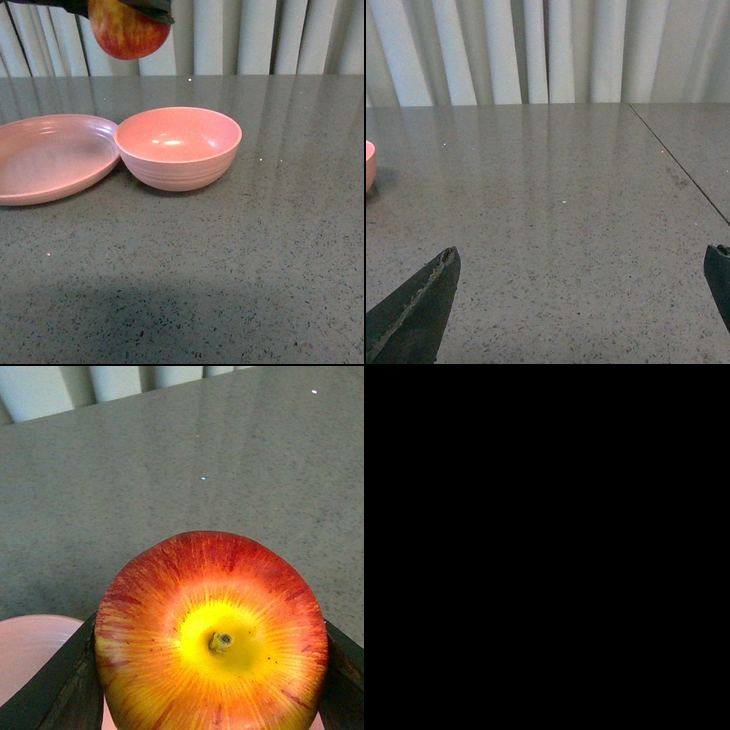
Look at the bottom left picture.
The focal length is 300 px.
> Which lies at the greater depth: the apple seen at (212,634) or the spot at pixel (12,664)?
spot at pixel (12,664)
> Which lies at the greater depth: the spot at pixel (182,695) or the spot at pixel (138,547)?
spot at pixel (138,547)
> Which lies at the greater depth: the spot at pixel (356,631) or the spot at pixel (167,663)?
spot at pixel (356,631)
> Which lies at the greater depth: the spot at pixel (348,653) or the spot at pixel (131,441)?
spot at pixel (131,441)
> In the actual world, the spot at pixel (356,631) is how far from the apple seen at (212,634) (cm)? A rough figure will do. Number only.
25
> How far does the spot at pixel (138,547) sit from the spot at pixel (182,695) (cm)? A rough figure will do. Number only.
26
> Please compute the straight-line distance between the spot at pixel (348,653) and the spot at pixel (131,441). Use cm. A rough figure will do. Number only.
40
